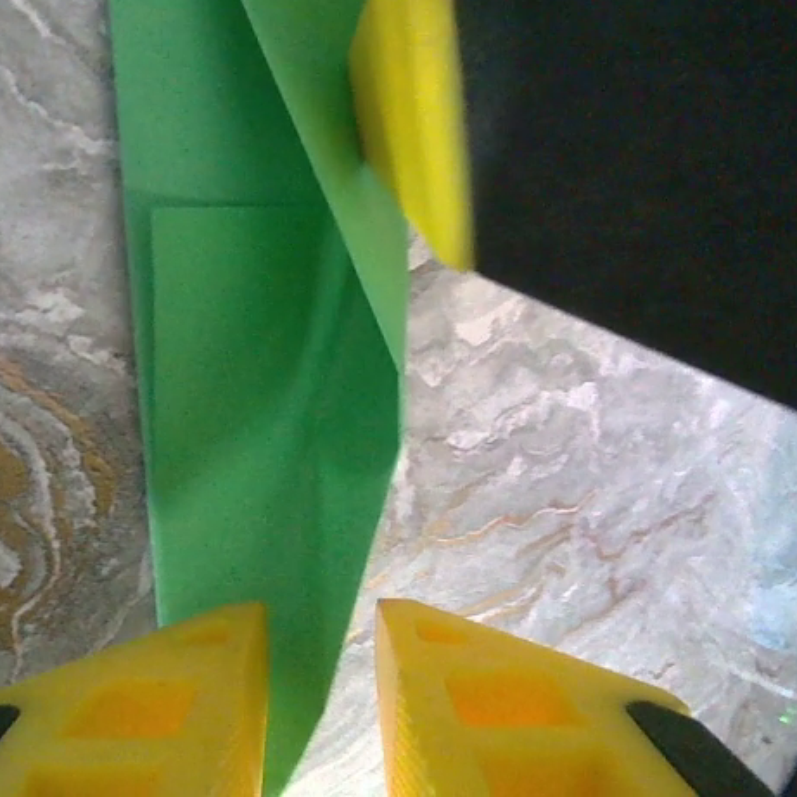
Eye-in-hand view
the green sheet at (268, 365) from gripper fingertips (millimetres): 39
